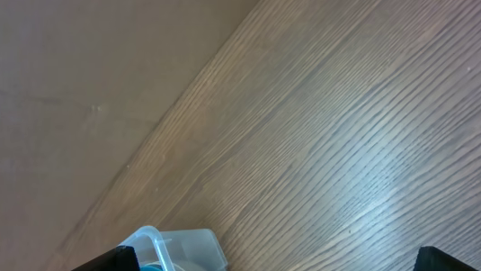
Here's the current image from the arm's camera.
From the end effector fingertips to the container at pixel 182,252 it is 40.5 cm.
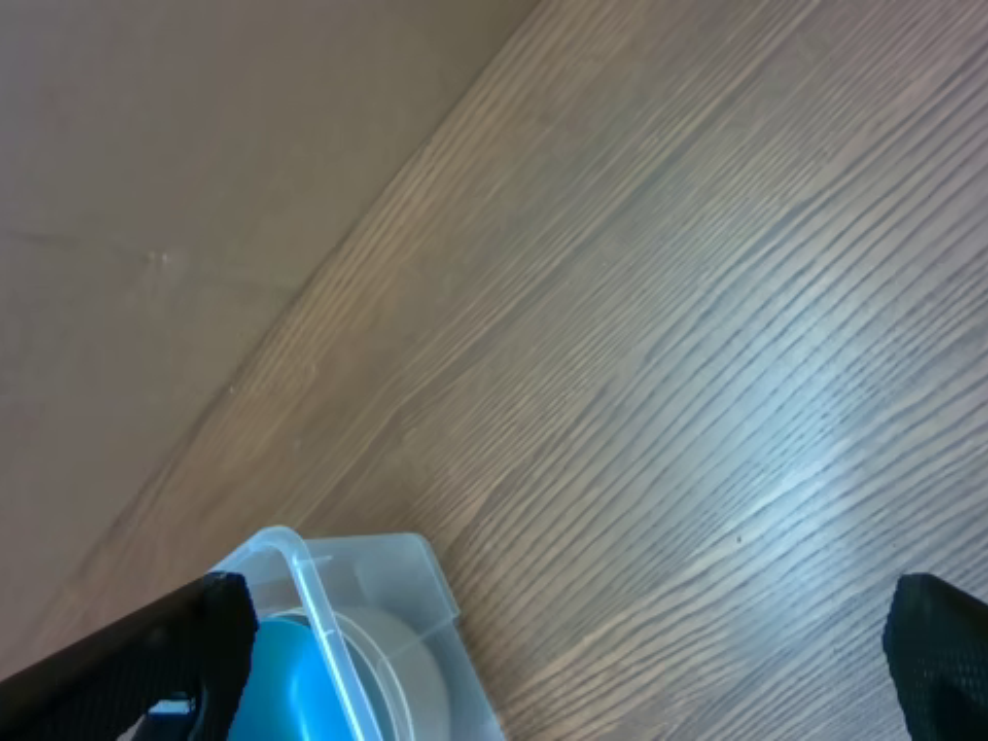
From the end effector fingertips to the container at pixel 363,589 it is 40.9 cm.
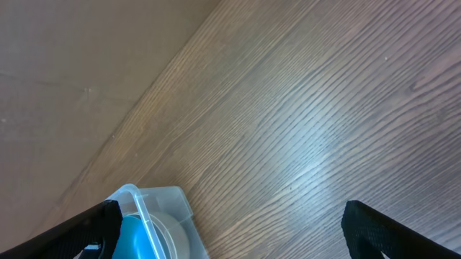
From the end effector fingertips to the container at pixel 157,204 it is 40.6 cm.
